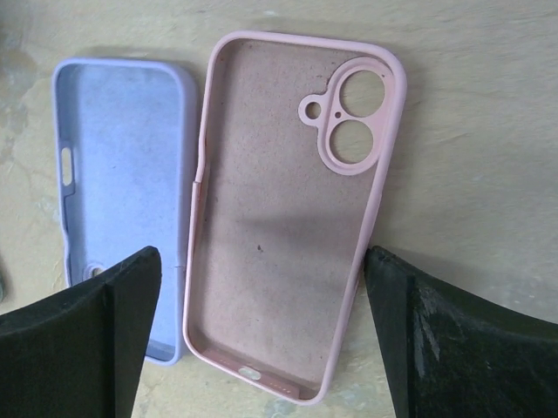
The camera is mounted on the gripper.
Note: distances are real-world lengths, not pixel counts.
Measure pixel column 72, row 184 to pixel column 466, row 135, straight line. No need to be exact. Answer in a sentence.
distance from pixel column 72, row 184 to pixel column 466, row 135 is roughly 7 inches
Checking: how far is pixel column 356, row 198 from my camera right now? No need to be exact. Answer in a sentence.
The camera is separated from pixel column 356, row 198 by 6 inches.
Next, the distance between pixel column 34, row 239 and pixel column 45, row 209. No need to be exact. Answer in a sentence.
In the real scene, pixel column 34, row 239 and pixel column 45, row 209 are separated by 1 inch, point to point.
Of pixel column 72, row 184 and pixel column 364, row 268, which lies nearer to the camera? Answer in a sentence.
Of pixel column 72, row 184 and pixel column 364, row 268, the lower depth value goes to pixel column 364, row 268.
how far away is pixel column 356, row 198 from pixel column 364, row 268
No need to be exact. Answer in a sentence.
From pixel column 364, row 268 to pixel column 356, row 198 it is 1 inch.
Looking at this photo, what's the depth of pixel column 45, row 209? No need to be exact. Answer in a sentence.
Along the camera's viewing axis, pixel column 45, row 209 is 9 inches out.
